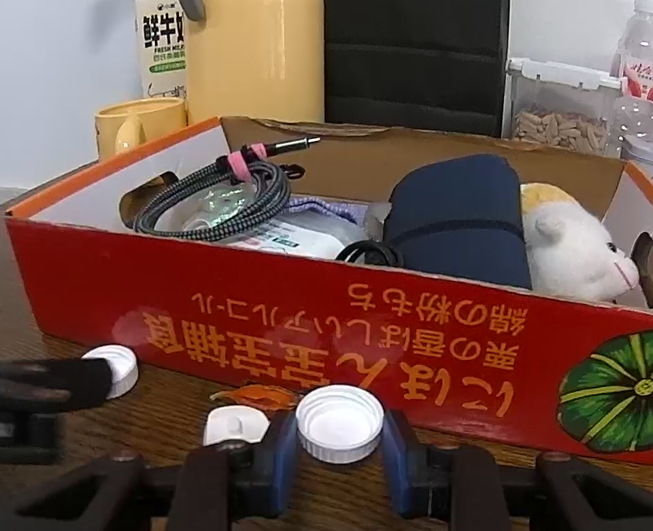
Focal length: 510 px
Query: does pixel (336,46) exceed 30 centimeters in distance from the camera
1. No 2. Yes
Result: 2.
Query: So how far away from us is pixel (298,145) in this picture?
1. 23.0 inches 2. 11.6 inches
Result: 2.
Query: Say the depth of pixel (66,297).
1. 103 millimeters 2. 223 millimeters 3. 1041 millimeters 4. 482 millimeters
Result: 2.
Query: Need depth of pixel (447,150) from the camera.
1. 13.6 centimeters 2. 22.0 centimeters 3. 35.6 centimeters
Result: 3.
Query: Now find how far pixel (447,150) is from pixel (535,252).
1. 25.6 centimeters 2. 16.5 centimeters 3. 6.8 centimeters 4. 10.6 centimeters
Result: 2.
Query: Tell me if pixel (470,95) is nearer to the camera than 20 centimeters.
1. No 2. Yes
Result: 1.
